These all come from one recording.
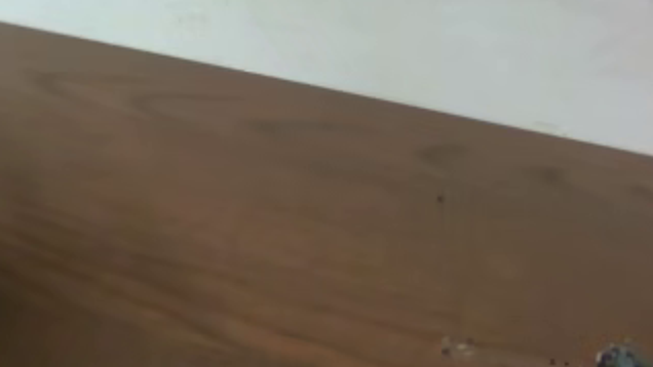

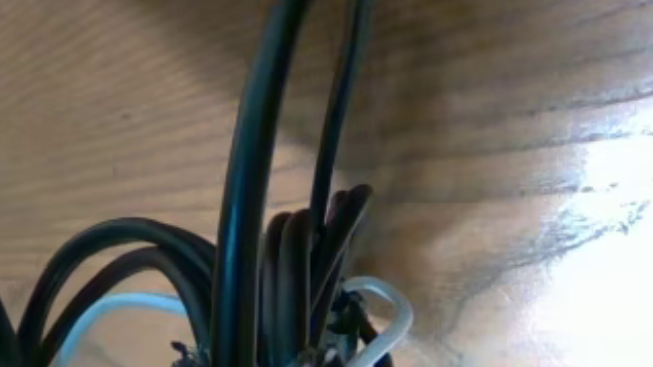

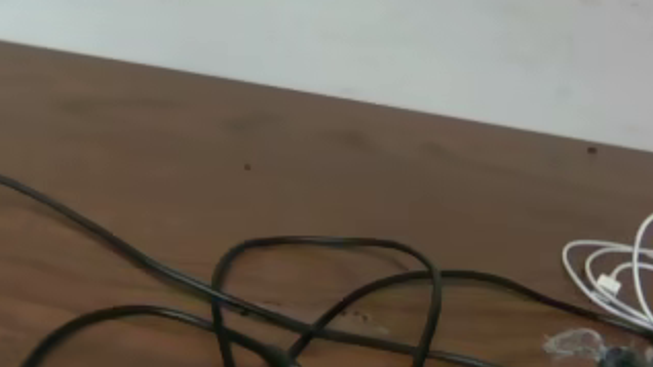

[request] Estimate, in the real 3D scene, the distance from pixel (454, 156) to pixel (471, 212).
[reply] about 82 mm
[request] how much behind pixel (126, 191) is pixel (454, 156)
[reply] about 150 mm
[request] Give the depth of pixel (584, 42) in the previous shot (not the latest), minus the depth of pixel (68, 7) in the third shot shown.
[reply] -410 mm
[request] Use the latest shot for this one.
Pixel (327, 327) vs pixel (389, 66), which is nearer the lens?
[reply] pixel (327, 327)
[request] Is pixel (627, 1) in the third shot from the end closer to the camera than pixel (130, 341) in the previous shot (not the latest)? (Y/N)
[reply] N
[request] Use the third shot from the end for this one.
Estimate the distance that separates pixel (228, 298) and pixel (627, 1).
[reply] about 410 mm
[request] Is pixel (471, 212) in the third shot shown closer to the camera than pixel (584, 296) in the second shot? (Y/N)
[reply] N
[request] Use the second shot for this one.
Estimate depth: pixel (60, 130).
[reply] about 264 mm
